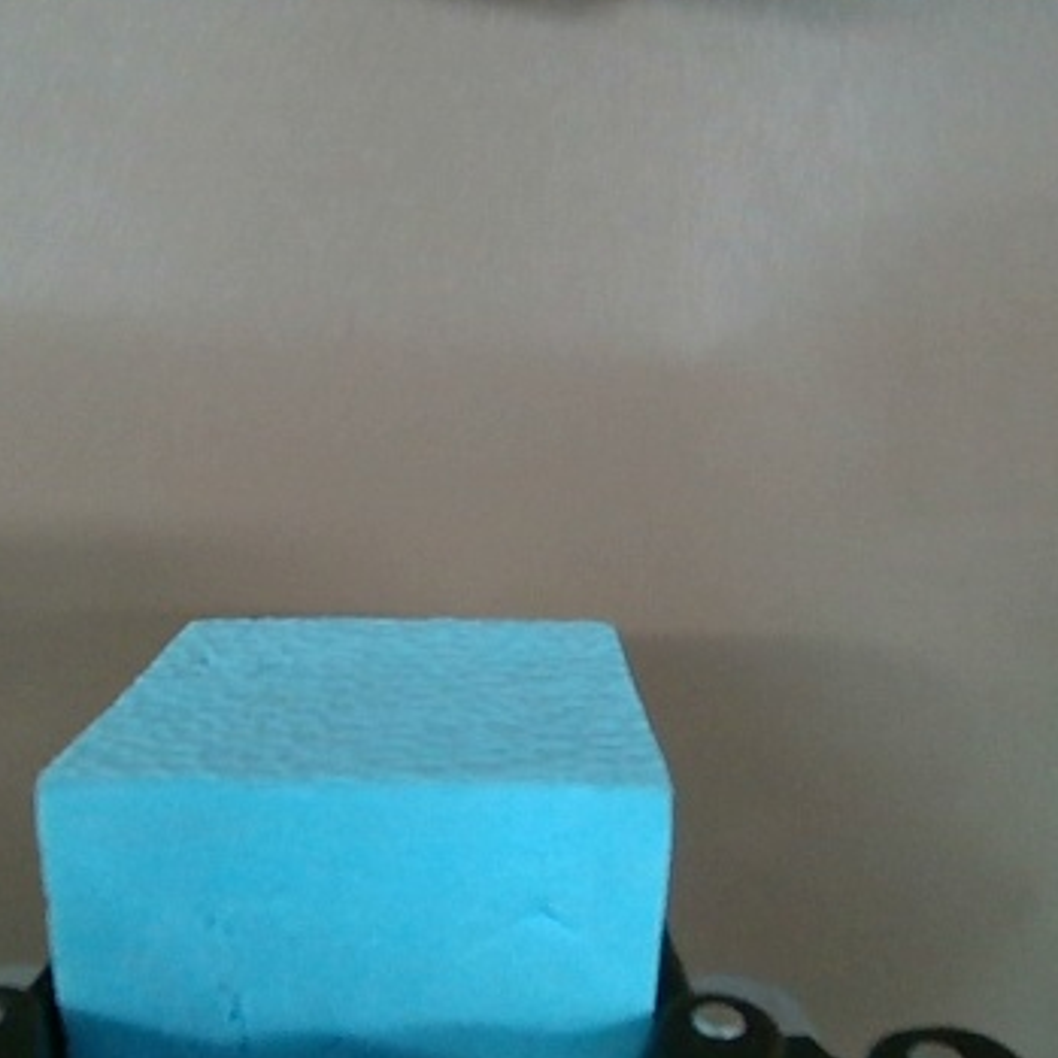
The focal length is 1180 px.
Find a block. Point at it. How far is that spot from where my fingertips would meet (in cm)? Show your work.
Where the fingertips would meet: pixel (387, 945), depth: about 16.4 cm
Block: pixel (353, 853), depth: about 10.6 cm
Ahead = object depth - fingertip depth = 10.6 - 16.4 = -5.8 cm
Right of the fingertips: about 0.1 cm
Down from the fingertips: about -3.1 cm
Distance = sqrt(ahead^2 + right^2 + down^2) = sqrt((-5.8)^2 + 0.1^2 + (-3.1)^2) = 6.6 cm
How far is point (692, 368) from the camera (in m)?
0.23
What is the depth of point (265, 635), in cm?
15.3
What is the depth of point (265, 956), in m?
0.11
